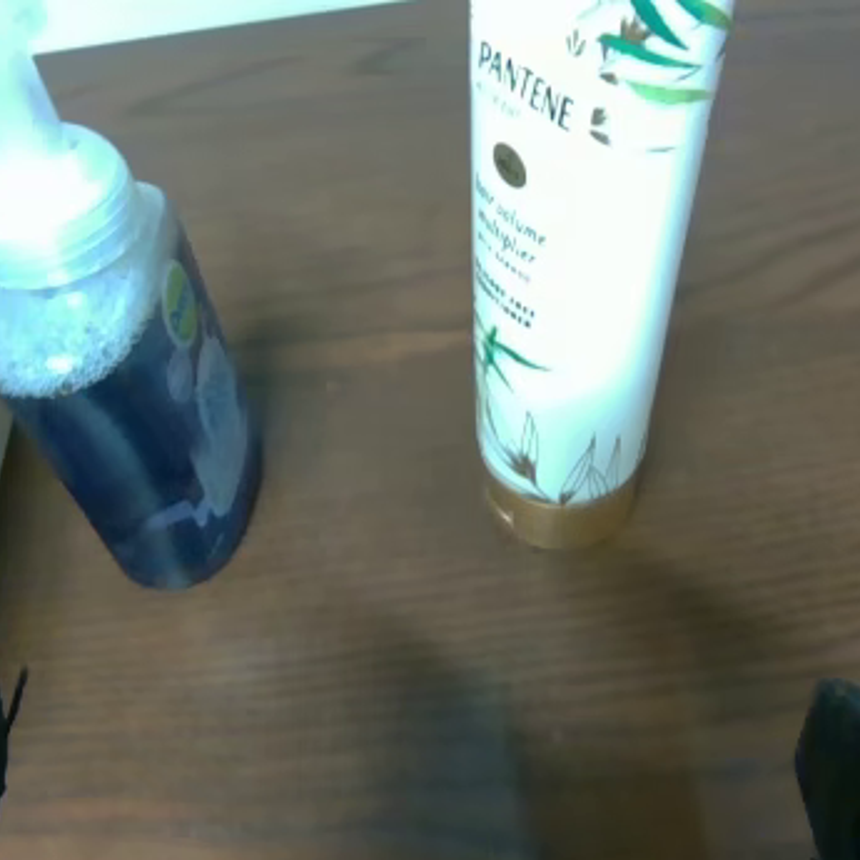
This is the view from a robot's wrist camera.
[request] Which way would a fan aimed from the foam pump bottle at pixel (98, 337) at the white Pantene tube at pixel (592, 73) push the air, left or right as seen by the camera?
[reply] right
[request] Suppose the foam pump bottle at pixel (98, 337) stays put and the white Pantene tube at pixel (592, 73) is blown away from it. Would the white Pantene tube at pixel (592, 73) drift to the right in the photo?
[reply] yes
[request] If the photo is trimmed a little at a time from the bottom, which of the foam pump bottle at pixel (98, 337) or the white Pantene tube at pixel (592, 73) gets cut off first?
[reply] the foam pump bottle
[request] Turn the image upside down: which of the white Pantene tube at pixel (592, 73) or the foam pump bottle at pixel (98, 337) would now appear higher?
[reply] the foam pump bottle
